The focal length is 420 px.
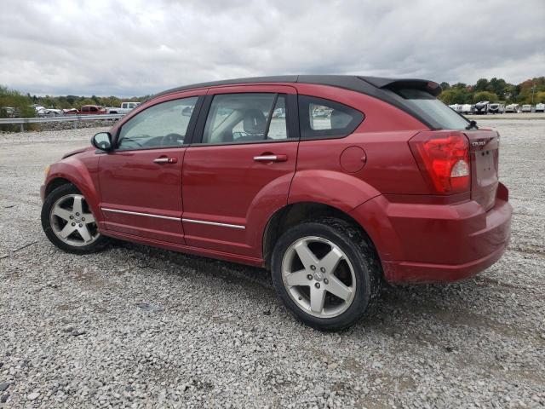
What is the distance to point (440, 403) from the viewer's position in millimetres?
2209

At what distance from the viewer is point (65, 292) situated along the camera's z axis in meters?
3.60

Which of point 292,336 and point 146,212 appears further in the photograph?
point 146,212

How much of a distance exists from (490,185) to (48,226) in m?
4.25

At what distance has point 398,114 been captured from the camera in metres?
2.62

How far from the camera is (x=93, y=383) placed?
242cm

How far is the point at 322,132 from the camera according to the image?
9.32 feet

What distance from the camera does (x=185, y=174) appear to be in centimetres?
345

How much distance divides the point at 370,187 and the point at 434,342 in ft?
3.69

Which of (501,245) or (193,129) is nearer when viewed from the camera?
(501,245)

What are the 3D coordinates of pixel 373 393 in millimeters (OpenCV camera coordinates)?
(553, 1033, 2318)

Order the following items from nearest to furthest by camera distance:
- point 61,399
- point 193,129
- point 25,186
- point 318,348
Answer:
point 61,399 < point 318,348 < point 193,129 < point 25,186

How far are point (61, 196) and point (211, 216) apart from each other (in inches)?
83.3

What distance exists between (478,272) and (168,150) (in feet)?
8.29

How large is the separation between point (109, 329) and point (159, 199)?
116 cm

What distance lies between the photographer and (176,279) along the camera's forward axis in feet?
12.7

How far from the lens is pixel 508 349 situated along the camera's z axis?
2652mm

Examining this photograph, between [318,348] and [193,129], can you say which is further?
[193,129]

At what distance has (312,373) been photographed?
8.17 ft

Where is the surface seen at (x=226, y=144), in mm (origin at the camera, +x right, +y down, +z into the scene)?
(-360, -465, 3281)

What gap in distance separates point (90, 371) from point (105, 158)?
218cm

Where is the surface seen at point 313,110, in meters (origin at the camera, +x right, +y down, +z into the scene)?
(0.29, -0.65, 2.94)

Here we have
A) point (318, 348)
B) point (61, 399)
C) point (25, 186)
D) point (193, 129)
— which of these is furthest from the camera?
point (25, 186)
